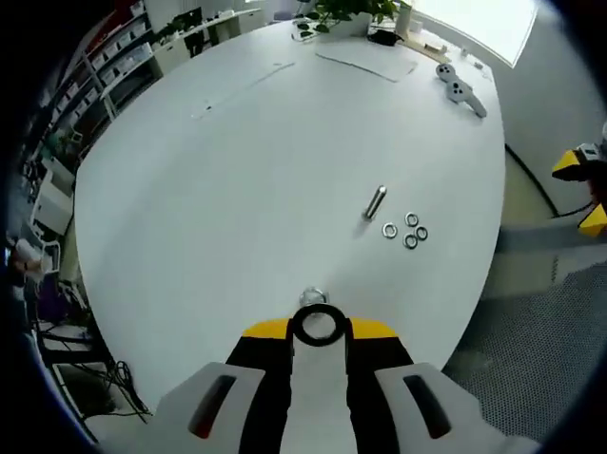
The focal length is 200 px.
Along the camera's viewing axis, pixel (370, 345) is 7.1 centimetres out.
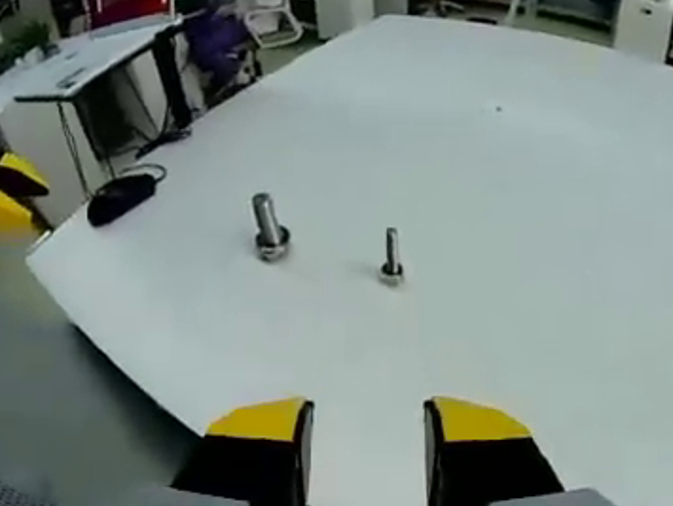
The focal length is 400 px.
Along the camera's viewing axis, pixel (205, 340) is 33.5 centimetres out.
